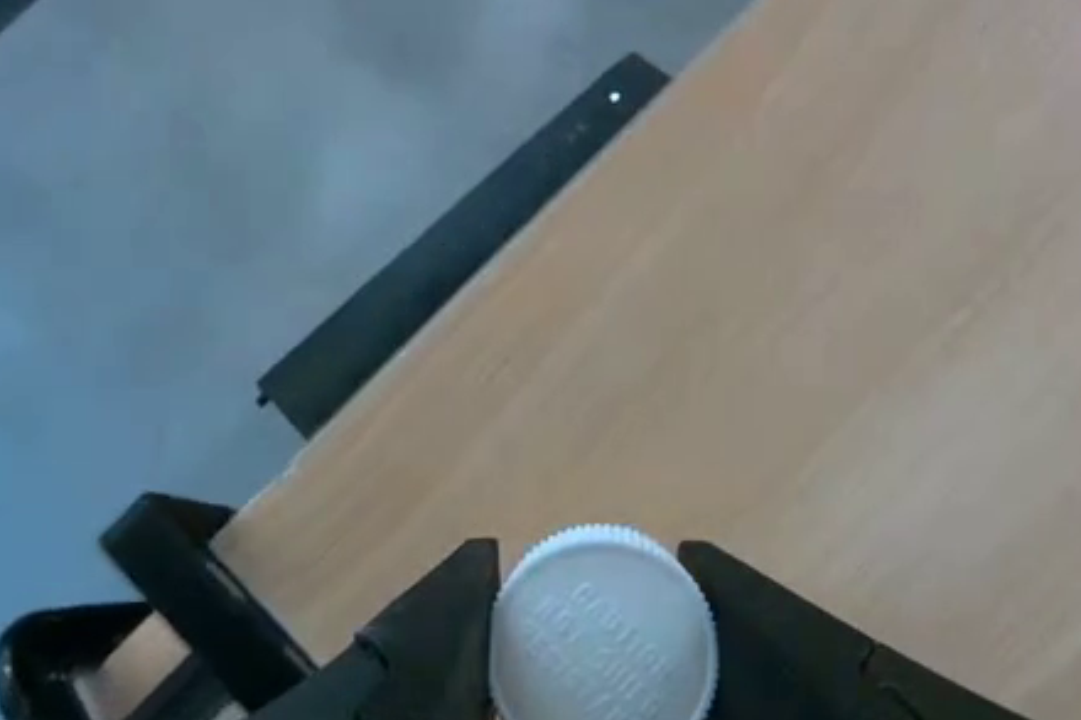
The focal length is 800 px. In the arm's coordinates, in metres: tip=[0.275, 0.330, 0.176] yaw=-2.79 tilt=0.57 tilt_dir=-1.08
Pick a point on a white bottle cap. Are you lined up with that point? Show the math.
White bottle cap: at (603, 627)
Spot straight below the gripper: (602, 580)
Gap right in the image: about 0.000 m
Gap up in the image: about -0.005 m
Image right, in the arm's axes = (cos(yaw), sin(yaw)) = (cos(-2.79), sin(-2.79)) = (-0.939, -0.344)
Image up, in the arm's axes = (-sin(yaw), cos(yaw)) = (0.344, -0.939)
Move = gap right * image right + gap up * image up = 0.000 * (-0.939, -0.344) + (-0.005) * (0.344, -0.939) = (-0.002, 0.005) m
Goal = tip + move = (0.275, 0.330) + (-0.002, 0.005) = (0.273, 0.335) m
Length of the move = sqrt((-0.002)^2 + 0.005^2) = 0.005 m
Lined up (within 0.02 m)? 0.005 < 0.02, so yes
